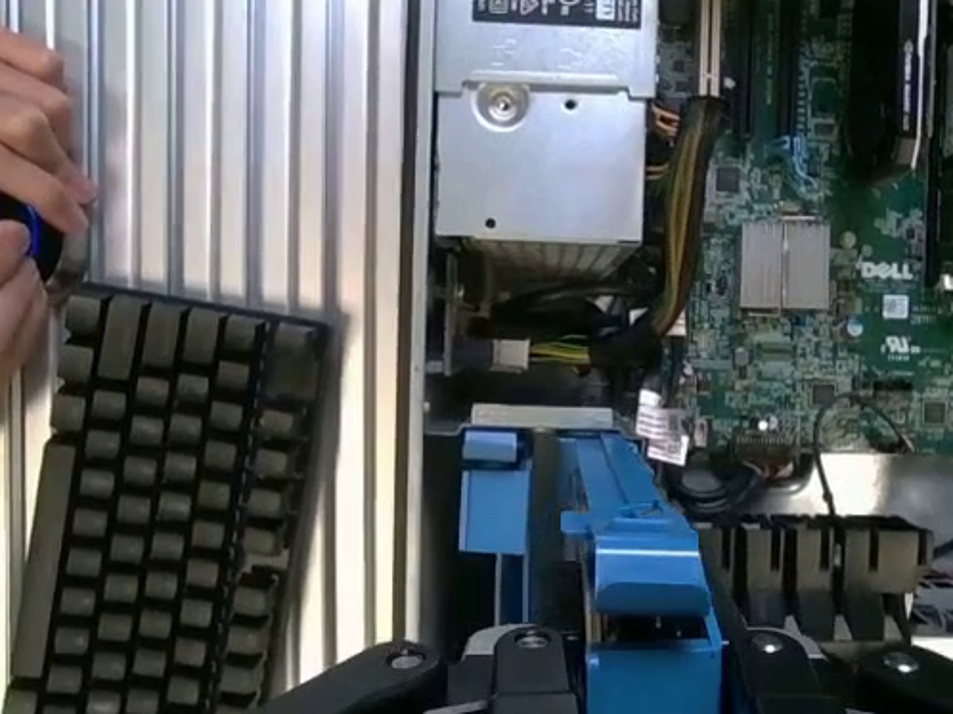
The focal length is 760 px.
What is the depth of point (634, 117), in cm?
22.8
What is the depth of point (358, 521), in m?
0.40
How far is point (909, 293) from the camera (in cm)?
38.2
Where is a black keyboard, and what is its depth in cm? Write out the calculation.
Location: (178, 452)
Opposite edges: (31, 543), (284, 584)
Size in the image = sqrt((284 - 31)^2 + (584 - 543)^2) = 256 px
Real size: about 12.0 cm
Distance from the camera = focal length * real size / size in the image = 760 * 12.0 / 256 = 35.6 cm
